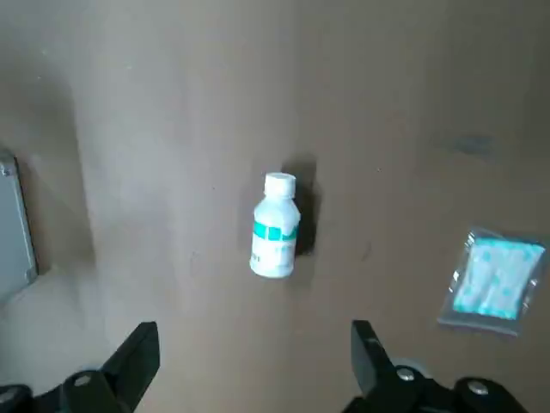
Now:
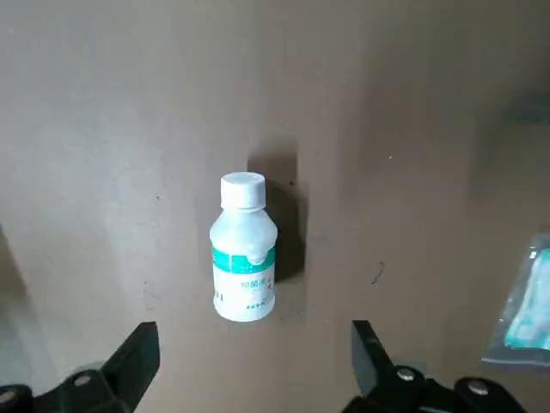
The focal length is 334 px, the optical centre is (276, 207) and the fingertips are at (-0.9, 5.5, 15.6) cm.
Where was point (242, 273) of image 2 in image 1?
[276, 240]
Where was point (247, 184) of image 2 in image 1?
[286, 180]
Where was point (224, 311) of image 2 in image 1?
[258, 268]
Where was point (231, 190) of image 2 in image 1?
[274, 182]
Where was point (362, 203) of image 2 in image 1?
[359, 200]
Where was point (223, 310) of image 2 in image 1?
[257, 268]
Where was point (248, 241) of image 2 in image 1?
[282, 218]
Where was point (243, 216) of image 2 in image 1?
[280, 201]
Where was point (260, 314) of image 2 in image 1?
[284, 272]
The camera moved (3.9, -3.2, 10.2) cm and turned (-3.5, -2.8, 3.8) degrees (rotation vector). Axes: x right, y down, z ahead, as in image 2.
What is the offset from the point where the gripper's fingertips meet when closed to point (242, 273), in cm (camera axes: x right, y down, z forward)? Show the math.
Same point in image 1: (276, 240)
Lens distortion: small
With the camera's turn undone = (276, 240) rotated by (3.5, 2.8, -3.8) degrees = (294, 219)
Parallax in y = 219 − 273 = -54 px
Pixels from centre = 219 − 207 = 12 px
Depth = (focal length × move down − pixels from centre × move ahead) ÷ parallax = (334 × (-3.2) − 12 × 10.2) ÷ (-54) = (-1068.8 − 122.4) ÷ (-54) = -1191.2 ÷ (-54) = 22.1 cm
Right of the camera = (x − centre x) × depth ÷ focal length = (242 − 276) × 22.1 ÷ 334 = -2.2 cm
Down from the camera = (y − centre y) × depth ÷ focal length = (273 − 207) × 22.1 ÷ 334 = 4.4 cm
From the fingertips = (right, down, depth) − fingertips = (-2.2, 4.4, 22.1) − (-0.9, 5.5, 15.6) = (-1.3, -1.1, 6.5) cm
Would the fingertips close on that exact spot? no
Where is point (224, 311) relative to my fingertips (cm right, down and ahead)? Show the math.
Same point in image 1: (258, 268)
Lens distortion: small
With the camera's turn undone = (258, 268) rotated by (3.5, 2.8, -3.8) degrees = (278, 248)
Parallax in y = 248 − 311 = -63 px
Pixels from centre = 248 − 207 = 41 px
Depth = (focal length × move down − pixels from centre × move ahead) ÷ parallax = (334 × (-3.2) − 41 × 10.2) ÷ (-63) = (-1068.8 − 418.2) ÷ (-63) = -1487 ÷ (-63) = 23.6 cm
Right of the camera = (x − centre x) × depth ÷ focal length = (224 − 276) × 23.6 ÷ 334 = -3.7 cm
Down from the camera = (y − centre y) × depth ÷ focal length = (311 − 207) × 23.6 ÷ 334 = 7.3 cm
From the fingertips = (right, down, depth) − fingertips = (-3.7, 7.3, 23.6) − (-0.9, 5.5, 15.6) = (-2.8, 1.8, 8.0) cm
Would the fingertips close on that exact spot? no
